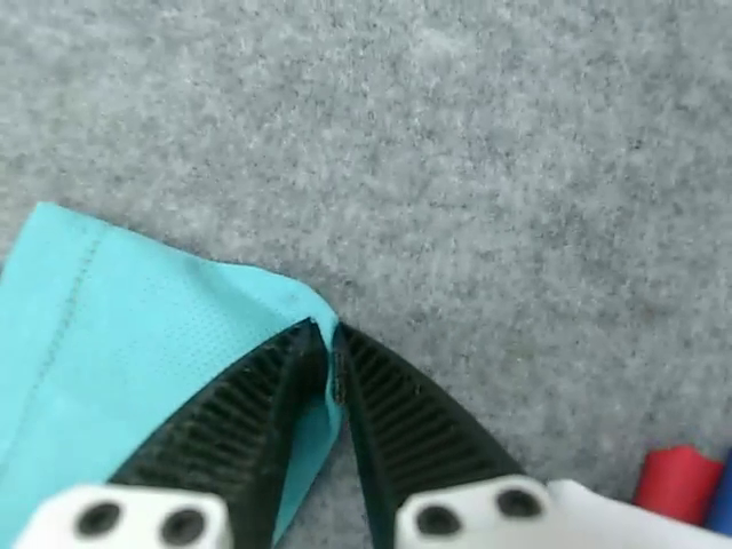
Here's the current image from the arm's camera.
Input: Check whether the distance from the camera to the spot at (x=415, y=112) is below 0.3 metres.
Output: Yep
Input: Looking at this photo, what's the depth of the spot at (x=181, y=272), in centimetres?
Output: 12.2
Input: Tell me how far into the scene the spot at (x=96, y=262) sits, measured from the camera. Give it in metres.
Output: 0.121
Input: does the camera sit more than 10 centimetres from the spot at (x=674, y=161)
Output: Yep
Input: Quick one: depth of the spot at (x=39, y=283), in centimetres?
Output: 12.0
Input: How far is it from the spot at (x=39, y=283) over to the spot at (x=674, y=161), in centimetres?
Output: 15.8
